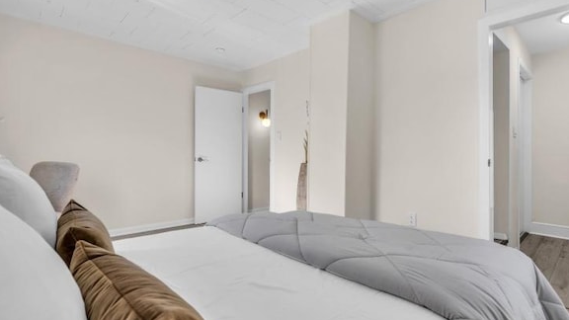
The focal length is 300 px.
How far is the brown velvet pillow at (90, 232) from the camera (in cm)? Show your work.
Endpoints: (70, 200), (112, 252)
Physical size ~ 19.7 cm
Apparent size = sqrt((112 - 70)**2 + (252 - 200)**2) = 67 px
Depth = focal length * physical size / apparent size = 300 * 19.7 / 67 = 88.2 cm
